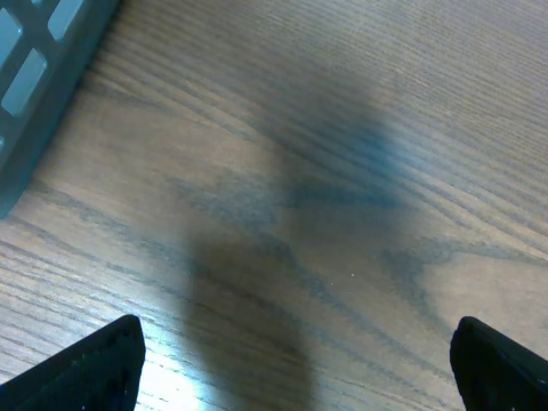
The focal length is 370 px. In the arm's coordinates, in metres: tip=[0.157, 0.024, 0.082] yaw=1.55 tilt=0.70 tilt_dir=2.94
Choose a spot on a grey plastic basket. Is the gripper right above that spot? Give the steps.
Grey plastic basket: at (9, 46)
Where the gripper would land: (264, 316)
Error right in the picture ≈ -0.099 m
Error up in the picture ≈ 0.096 m
Picture right, in the arm's axes = (cos(yaw), sin(yaw)) = (cos(1.55), sin(1.55)) = (0.021, 1.000)
Picture up, in the arm's axes = (-sin(yaw), cos(yaw)) = (-1.000, 0.021)
Move = error right * picture right + error up * picture up = -0.099 * (0.021, 1.000) + 0.096 * (-1.000, 0.021) = (-0.098, -0.097) m
New position = tip + move = (0.157, 0.024) + (-0.098, -0.097) = (0.059, -0.073) m
Length of the move = sqrt((-0.098)^2 + (-0.097)^2) = 0.138 m
Lined up (within 0.02 m)? 0.138 >= 0.02, so no
